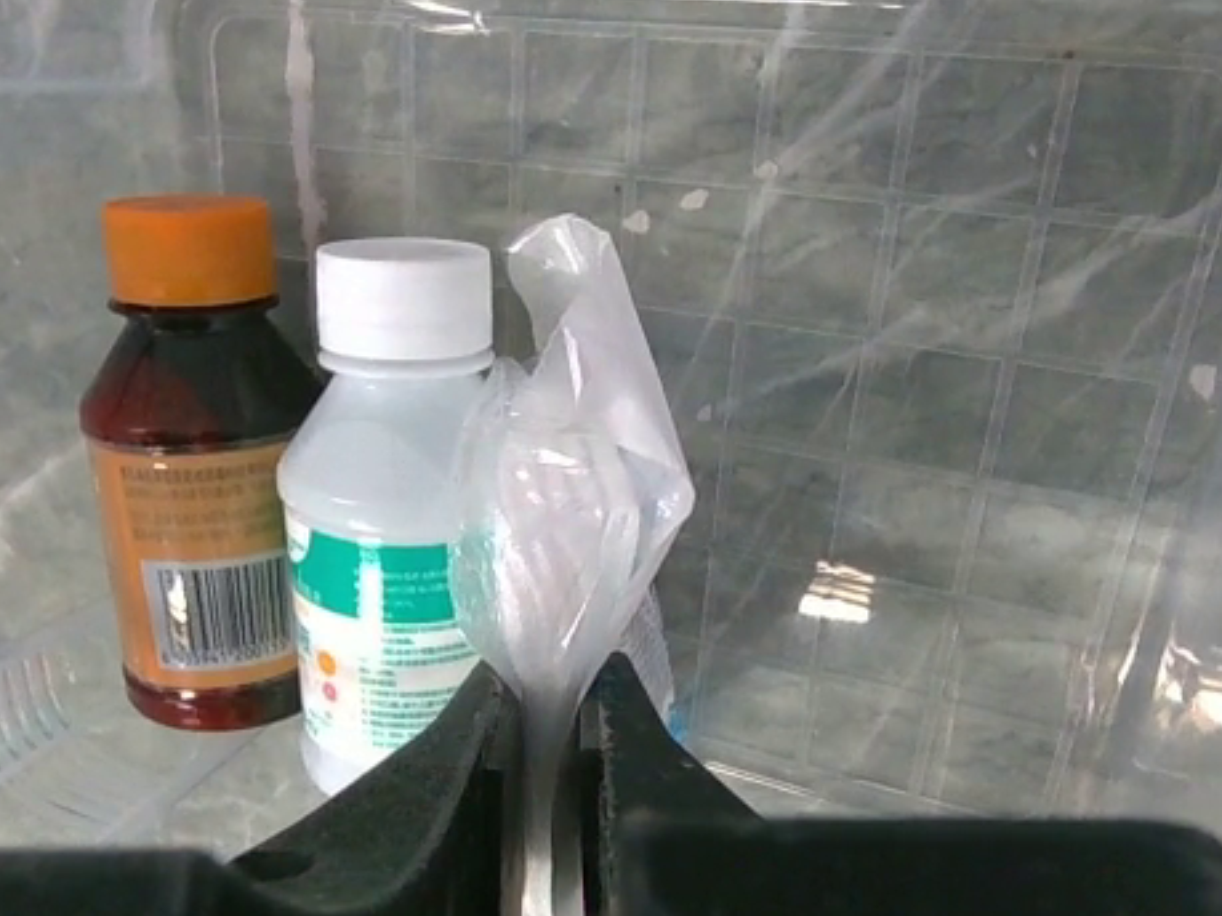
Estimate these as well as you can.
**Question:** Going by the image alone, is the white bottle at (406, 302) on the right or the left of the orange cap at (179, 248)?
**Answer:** right

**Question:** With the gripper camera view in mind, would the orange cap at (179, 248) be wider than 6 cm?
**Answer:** Nope.

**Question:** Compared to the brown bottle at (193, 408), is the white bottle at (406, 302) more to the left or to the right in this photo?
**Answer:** right

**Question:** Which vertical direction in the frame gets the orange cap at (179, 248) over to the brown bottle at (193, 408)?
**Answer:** down

